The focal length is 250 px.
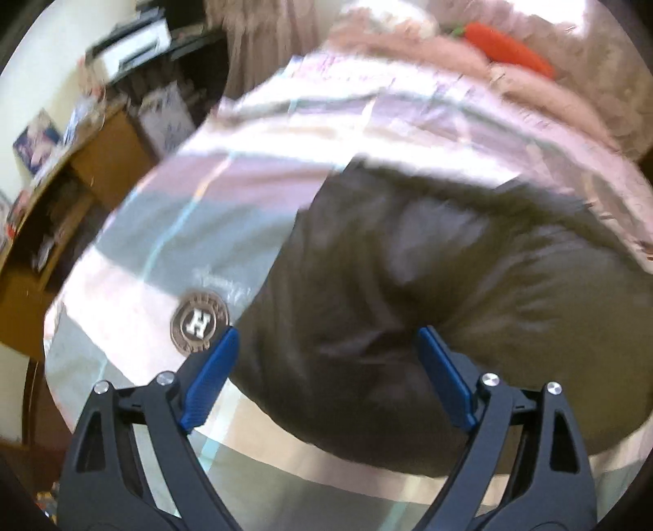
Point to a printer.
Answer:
(131, 44)

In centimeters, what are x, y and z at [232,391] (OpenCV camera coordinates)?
(-8.8, 12.5, 20.1)

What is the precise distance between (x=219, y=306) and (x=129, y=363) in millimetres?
148

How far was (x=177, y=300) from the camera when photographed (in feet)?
0.82

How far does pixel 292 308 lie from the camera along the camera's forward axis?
14.6 cm

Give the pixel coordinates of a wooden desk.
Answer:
(48,196)

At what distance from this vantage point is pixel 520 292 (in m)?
0.12

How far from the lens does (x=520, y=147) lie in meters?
0.36

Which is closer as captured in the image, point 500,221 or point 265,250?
point 500,221

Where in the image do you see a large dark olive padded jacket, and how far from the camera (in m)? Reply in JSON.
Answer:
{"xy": [429, 277], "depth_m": 0.132}

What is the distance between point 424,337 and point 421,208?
88 mm

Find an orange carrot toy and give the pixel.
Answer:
(510, 41)

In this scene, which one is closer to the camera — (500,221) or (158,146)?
(500,221)

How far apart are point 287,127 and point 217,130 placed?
15.8cm

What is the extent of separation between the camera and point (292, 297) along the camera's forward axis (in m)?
0.15

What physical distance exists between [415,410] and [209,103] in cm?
164.6

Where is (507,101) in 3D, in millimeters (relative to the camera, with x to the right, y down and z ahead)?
(547, -475, 489)

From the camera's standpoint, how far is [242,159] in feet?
1.20

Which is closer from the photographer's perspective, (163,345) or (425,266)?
(425,266)

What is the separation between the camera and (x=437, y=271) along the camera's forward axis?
132mm

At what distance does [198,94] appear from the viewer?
42.67 inches
